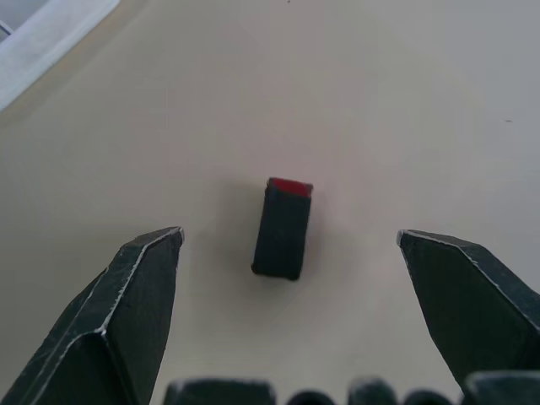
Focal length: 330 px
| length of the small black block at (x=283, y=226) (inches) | 1.3 |
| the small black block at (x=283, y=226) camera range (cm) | 10.7 |
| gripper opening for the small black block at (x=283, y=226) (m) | 0.015 |
